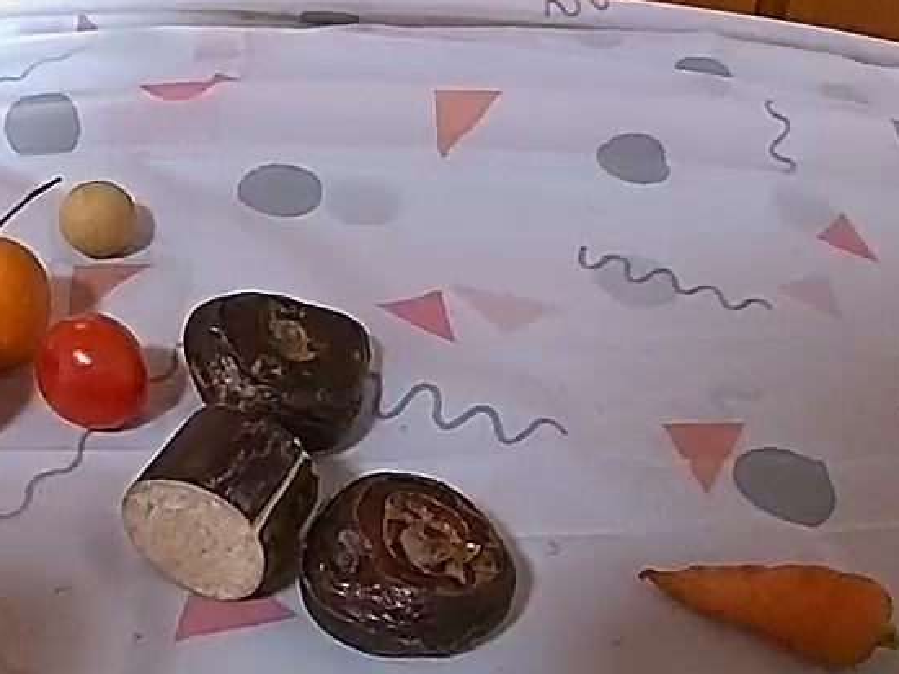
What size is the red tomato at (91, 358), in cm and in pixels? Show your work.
Real size: about 2.9 cm
Edge pixels: (91, 314), (91, 428)
Apparent size = 428 - 314 = 114 px
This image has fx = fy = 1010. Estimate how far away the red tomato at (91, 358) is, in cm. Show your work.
Distance = focal length * real size / apparent size = 1010 * 2.9 / 114 = 25.7 cm
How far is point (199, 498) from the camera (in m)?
0.201
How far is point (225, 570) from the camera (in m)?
0.208
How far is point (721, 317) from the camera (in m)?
0.310
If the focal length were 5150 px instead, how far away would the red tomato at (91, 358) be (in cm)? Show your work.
Distance = focal length * real size / apparent size = 5150 * 2.9 / 114 = 131.0 cm
